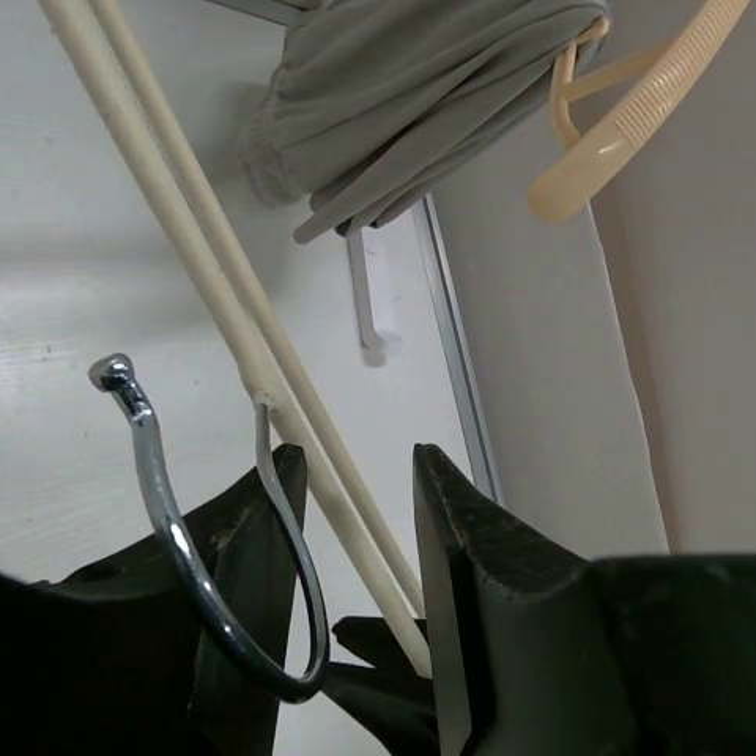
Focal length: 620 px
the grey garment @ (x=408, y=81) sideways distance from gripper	2.2 cm to the right.
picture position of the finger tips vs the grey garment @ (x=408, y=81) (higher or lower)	Lower.
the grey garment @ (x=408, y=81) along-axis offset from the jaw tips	25.5 cm.
